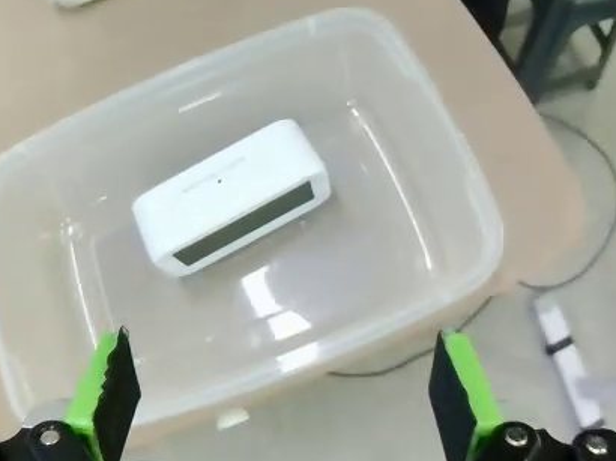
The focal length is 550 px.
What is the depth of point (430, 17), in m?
0.461
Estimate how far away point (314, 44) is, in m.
0.373
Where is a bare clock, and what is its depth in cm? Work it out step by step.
Position in the image: (232, 195)
Opposite edges: (145, 245), (315, 153)
Apparent span = sqrt((315 - 145)**2 + (245 - 153)**2) = 193 px
Real span ~ 13.1 cm
Distance = focal length * real span / apparent span = 550 * 13.1 / 193 = 37.3 cm
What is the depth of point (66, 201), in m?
0.442
